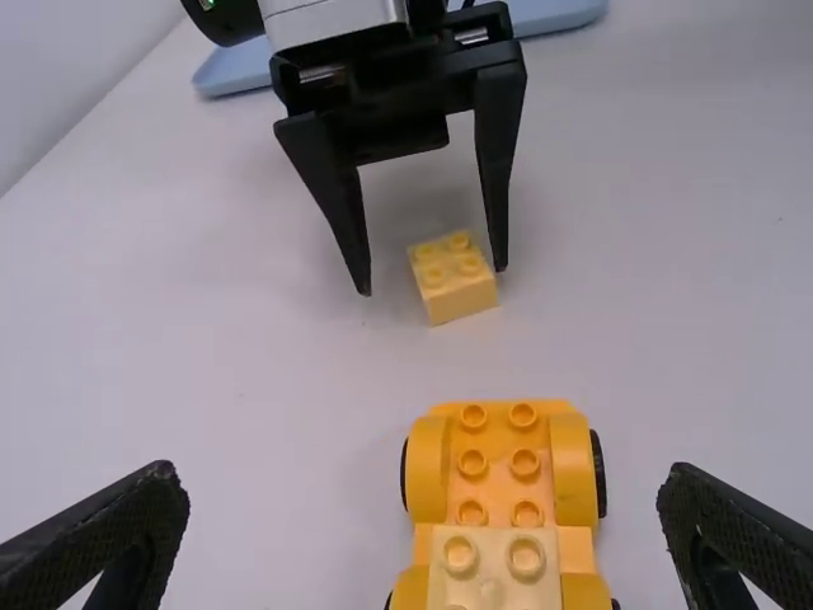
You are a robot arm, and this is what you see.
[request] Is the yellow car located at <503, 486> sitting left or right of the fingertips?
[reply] The answer is right.
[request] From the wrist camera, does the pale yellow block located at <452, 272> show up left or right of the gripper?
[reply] From what I can see, right.
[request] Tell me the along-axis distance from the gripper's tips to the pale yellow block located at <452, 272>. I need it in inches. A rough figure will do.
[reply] The pale yellow block located at <452, 272>: 5 inches.
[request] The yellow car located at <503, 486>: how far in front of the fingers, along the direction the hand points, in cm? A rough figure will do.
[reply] 4 centimeters along the approach axis.
